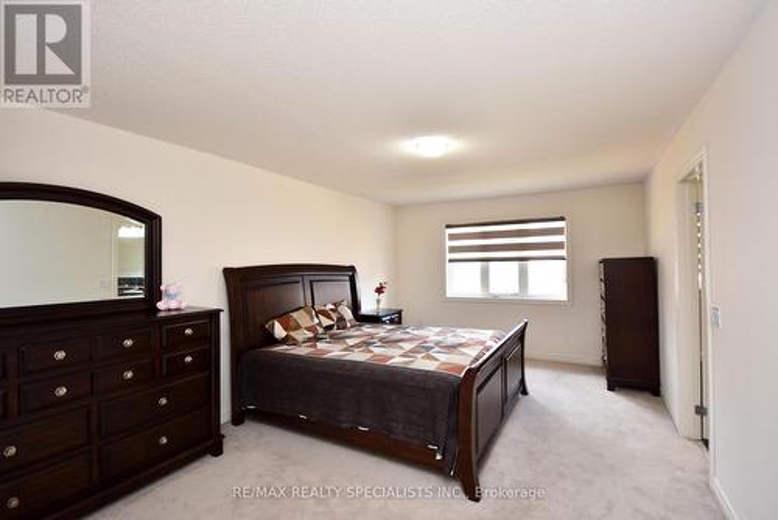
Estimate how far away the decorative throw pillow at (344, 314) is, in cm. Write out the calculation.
Opposite edges: (344, 301), (344, 328)
Physical size ≈ 32.0 cm
Size in pixels = 328 - 301 = 27 px
Focal length ≈ 360 px
Depth = focal length × physical size / size in pixels = 360 × 32.0 / 27 = 426.7 cm
